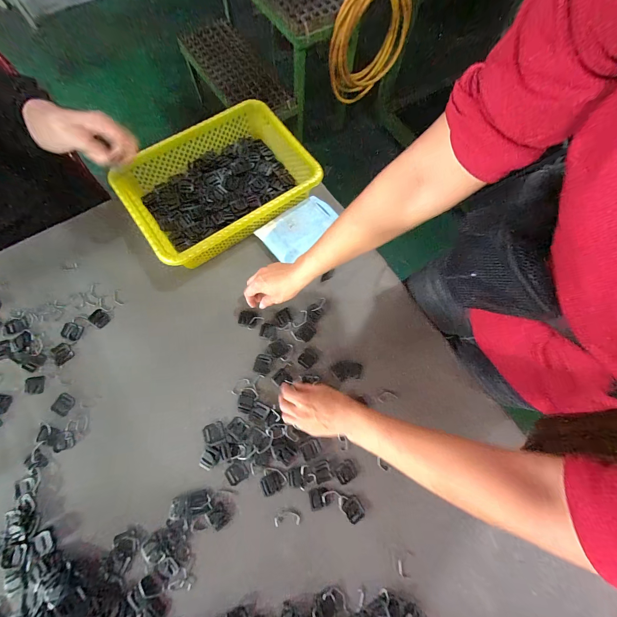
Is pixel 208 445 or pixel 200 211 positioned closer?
pixel 208 445

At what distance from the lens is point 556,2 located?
0.517ft

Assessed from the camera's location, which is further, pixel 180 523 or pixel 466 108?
pixel 180 523

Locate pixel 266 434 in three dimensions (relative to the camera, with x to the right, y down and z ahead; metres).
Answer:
(-0.075, 0.222, 0.485)

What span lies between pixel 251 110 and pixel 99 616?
3.039ft

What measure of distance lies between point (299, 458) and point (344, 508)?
10.6cm

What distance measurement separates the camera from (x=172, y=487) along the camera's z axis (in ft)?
1.507

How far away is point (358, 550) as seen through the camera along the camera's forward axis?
1.458 feet

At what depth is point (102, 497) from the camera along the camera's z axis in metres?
0.452

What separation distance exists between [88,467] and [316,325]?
460mm

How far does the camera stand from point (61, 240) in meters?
0.571

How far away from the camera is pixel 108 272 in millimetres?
548

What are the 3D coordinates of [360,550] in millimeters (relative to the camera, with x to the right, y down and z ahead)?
(83, 392, 444)

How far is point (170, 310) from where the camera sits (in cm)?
55.1

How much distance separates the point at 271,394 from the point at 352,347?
180 mm

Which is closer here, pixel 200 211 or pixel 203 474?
pixel 203 474

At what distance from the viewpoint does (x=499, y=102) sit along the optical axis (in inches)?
7.91

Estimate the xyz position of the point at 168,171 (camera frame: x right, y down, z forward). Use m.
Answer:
(-0.302, -0.296, 0.593)

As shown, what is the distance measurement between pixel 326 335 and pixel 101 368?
1.401ft

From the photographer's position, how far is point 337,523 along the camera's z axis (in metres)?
0.453

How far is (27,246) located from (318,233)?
0.588 meters
